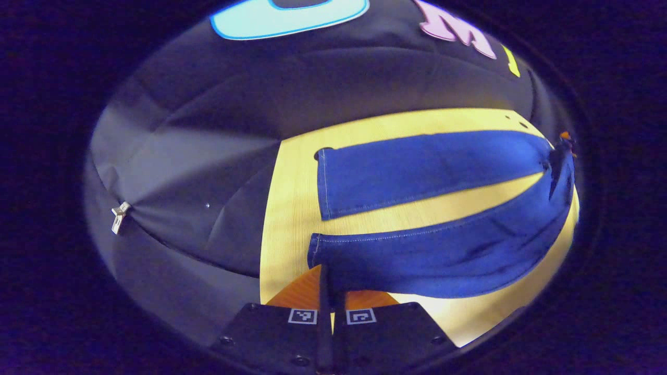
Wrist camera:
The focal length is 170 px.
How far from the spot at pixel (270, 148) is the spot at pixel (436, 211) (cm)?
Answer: 45.7
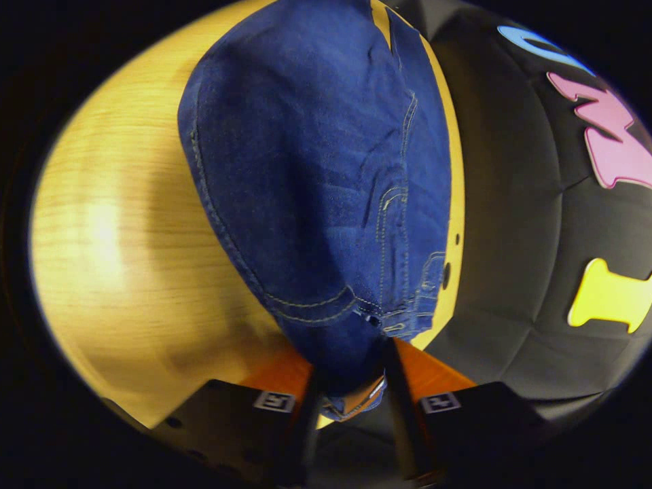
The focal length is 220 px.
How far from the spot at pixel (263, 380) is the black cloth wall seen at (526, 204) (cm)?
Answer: 51.5
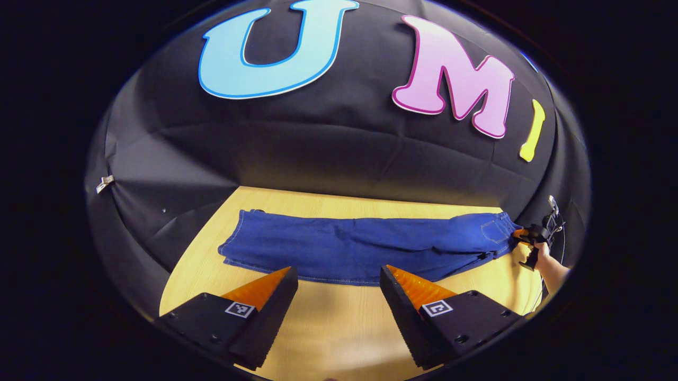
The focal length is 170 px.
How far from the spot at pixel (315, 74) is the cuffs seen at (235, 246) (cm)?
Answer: 43.9
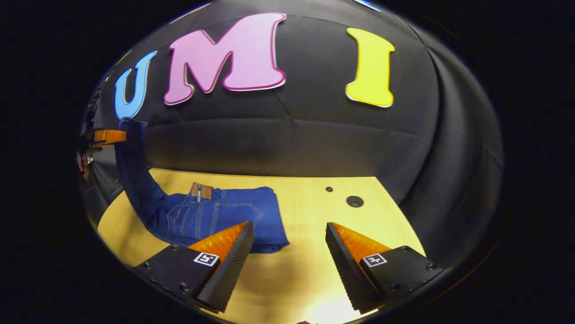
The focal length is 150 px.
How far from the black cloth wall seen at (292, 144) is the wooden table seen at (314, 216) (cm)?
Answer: 24.2
